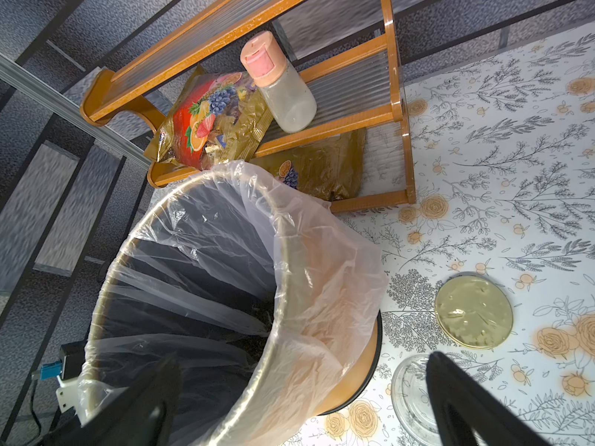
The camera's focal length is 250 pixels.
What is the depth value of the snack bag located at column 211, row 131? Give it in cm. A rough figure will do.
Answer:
Looks like 40 cm.
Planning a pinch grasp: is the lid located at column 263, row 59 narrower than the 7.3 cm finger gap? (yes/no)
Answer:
Yes.
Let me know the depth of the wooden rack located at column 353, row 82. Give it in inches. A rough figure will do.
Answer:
I'd estimate 14 in.
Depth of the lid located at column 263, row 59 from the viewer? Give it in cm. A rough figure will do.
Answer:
Estimated at 30 cm.
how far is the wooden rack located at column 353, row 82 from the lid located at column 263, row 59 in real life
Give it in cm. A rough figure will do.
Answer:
That's roughly 14 cm.
